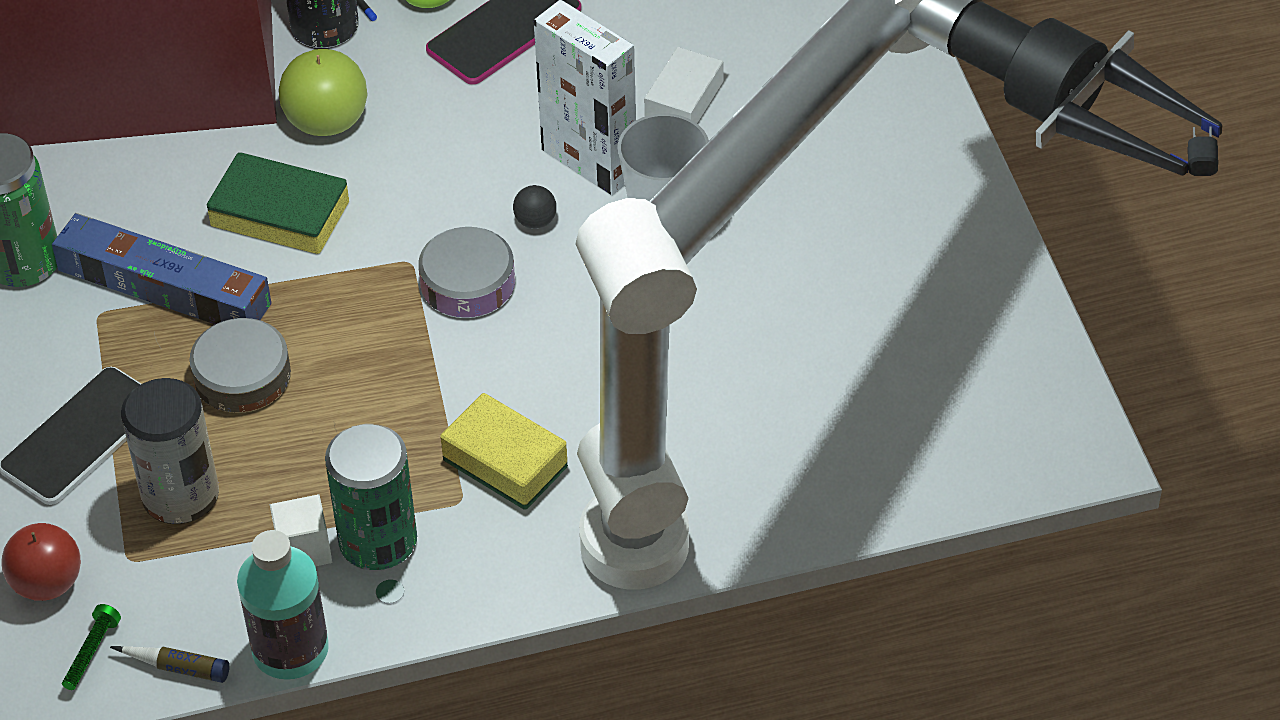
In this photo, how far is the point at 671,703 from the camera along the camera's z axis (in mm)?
3322

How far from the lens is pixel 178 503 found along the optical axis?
98.95 inches

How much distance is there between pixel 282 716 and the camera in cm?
332.1

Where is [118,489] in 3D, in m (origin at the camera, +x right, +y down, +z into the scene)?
(-0.444, 0.110, 2.564)

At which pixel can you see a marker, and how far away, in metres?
(180, 662), 2.431 metres

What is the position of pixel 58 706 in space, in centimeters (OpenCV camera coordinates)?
(-46.9, 27.9, 242.7)

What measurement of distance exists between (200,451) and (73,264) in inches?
12.13

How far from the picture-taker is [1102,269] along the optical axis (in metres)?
3.712

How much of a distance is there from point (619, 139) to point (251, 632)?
1.877ft

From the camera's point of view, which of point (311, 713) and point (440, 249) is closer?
point (440, 249)

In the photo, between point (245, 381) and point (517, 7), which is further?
point (517, 7)

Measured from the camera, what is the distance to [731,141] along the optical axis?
2.319m

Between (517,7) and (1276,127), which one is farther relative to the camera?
(1276,127)

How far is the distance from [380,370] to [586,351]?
182 millimetres

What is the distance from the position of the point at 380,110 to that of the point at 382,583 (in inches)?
21.55

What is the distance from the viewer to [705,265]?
2.713 metres

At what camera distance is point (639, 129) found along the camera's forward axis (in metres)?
2.692

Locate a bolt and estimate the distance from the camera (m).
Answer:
(91, 643), 2.446 m

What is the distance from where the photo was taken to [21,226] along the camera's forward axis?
2647 mm
